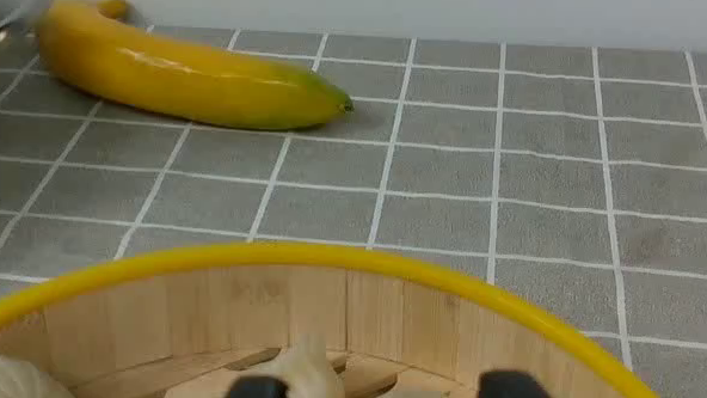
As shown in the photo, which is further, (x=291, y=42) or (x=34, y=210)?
(x=291, y=42)

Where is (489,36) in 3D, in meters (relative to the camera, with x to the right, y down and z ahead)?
(0.074, -0.089, 0.591)

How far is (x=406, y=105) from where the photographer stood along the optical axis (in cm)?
52.8

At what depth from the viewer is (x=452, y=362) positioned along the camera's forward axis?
32.1 centimetres

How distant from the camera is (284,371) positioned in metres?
0.29

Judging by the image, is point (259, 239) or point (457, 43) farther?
point (457, 43)

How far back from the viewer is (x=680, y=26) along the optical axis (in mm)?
576

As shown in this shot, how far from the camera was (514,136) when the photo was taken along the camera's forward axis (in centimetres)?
50.3

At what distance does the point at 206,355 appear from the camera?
0.33 metres

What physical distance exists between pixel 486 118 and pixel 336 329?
0.705 ft

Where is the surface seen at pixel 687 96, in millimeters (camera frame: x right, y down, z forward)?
(165, -51, 536)

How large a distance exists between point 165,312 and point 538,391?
0.23 m

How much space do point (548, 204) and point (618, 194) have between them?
0.03 meters

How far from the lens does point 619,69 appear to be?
561 mm

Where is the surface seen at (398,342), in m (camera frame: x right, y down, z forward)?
(0.013, 0.043, 0.325)

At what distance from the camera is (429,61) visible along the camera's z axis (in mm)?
569

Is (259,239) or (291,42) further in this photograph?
(291,42)

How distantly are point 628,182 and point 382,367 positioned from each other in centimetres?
19.0

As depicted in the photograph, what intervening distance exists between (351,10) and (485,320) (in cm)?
31.8

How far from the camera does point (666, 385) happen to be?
36.5cm

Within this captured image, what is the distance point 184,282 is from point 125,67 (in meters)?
0.21
